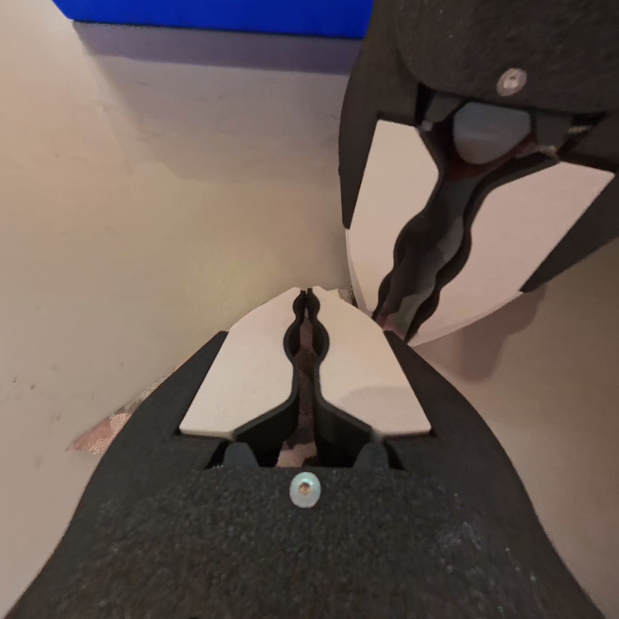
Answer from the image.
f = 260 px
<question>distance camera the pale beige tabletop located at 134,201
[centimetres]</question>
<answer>Roughly 16.5 cm.</answer>
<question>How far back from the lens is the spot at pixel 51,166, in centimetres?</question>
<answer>Roughly 16.9 cm.</answer>
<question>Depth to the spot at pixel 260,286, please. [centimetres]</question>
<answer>Roughly 15.6 cm.</answer>
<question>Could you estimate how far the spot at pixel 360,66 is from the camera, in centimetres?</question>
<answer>Roughly 8.3 cm.</answer>
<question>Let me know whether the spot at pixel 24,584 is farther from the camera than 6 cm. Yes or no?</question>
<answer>Yes.</answer>
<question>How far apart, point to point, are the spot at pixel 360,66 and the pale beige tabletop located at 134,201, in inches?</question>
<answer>Roughly 6.0 in.</answer>
